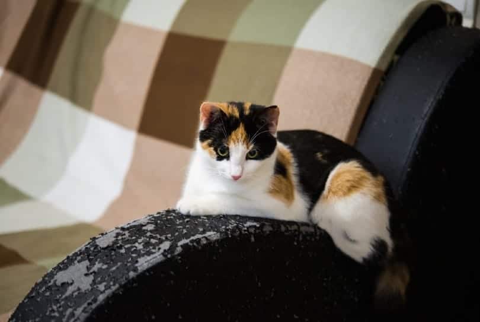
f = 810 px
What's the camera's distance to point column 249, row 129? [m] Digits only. 0.997
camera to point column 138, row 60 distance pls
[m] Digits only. 1.465
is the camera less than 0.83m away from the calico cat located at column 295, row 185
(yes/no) no
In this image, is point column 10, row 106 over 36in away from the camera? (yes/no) yes
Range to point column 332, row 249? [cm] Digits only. 98.4
